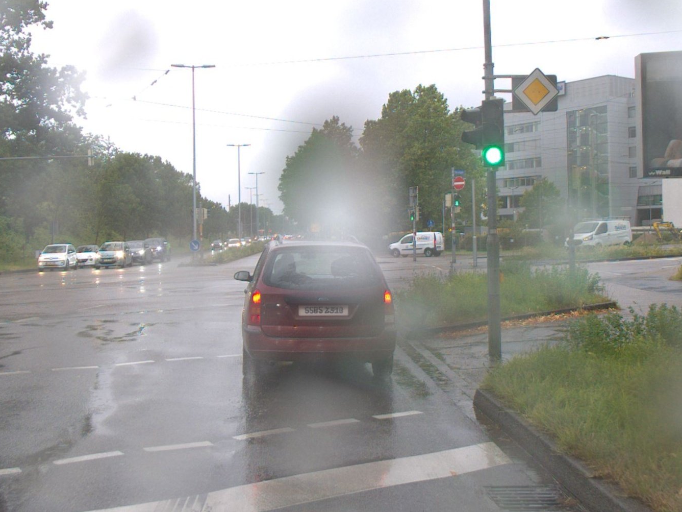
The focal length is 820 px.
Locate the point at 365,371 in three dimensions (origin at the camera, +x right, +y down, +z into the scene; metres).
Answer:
(0.24, 1.09, 8.19)

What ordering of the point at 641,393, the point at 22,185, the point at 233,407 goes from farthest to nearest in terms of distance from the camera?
the point at 22,185 > the point at 233,407 > the point at 641,393

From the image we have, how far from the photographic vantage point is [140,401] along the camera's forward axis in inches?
302

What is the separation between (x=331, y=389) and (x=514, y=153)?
4.20 metres

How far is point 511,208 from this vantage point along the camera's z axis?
10.5 m

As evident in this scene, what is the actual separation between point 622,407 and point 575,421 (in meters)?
0.35

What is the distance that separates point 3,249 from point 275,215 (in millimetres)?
65612

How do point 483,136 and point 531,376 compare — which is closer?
point 531,376

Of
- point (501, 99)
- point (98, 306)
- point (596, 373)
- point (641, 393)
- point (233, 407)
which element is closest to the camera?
point (641, 393)

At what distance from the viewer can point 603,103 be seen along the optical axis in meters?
10.3

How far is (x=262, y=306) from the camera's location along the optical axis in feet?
26.7

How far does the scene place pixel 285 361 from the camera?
8.07 m

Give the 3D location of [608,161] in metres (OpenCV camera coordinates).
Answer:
(3.33, -1.12, 10.35)

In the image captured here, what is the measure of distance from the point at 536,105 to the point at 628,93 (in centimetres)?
109

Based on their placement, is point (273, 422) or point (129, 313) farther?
point (129, 313)

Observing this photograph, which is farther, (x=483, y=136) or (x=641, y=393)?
(x=483, y=136)

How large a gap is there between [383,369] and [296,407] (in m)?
1.43

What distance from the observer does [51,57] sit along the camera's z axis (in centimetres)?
5579

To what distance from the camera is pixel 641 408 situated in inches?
232

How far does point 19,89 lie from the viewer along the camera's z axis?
56.8 metres

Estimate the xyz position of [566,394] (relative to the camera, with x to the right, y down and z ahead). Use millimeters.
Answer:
(1752, 1026, 6483)

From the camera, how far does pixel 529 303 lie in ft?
46.7

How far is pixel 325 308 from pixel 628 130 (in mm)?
4624
